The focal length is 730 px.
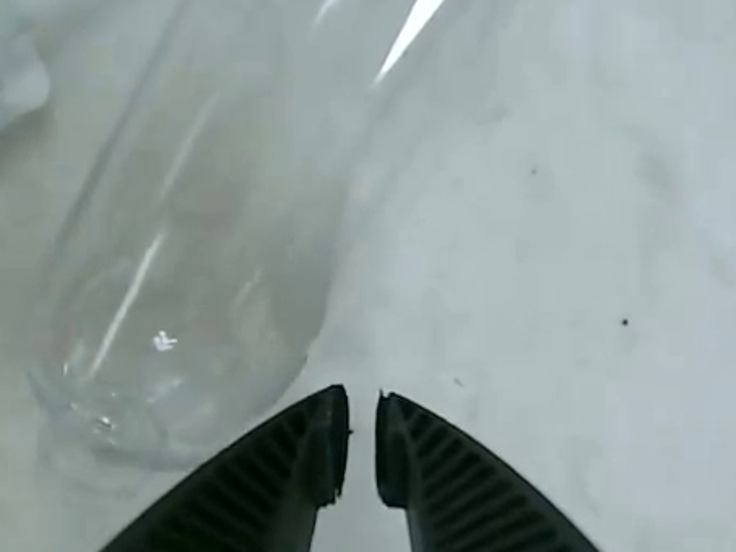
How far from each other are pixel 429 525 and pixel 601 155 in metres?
0.070

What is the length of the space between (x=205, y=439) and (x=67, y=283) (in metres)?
0.041

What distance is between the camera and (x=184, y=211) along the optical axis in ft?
0.438

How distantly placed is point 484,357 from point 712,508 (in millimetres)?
60

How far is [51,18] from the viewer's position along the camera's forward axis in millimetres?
123

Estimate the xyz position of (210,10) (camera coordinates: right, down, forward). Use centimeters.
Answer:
(-2.5, -4.3, 12.1)

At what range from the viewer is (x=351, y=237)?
13.4 centimetres

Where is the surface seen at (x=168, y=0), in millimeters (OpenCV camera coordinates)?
(-32, -44, 121)

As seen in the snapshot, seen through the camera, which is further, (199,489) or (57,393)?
(57,393)

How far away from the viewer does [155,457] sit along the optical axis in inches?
6.04

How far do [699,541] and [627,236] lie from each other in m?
0.072

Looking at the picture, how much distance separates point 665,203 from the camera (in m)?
0.129

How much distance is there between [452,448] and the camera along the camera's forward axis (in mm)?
114

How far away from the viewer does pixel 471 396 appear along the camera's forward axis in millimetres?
144

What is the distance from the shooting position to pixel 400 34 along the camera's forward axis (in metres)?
0.122

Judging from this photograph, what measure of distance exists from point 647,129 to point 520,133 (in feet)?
0.070

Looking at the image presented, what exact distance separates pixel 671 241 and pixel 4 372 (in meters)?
0.132

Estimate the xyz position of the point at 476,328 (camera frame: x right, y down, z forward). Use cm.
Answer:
(2.1, 1.0, 13.9)

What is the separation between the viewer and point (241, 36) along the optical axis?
12.2 cm
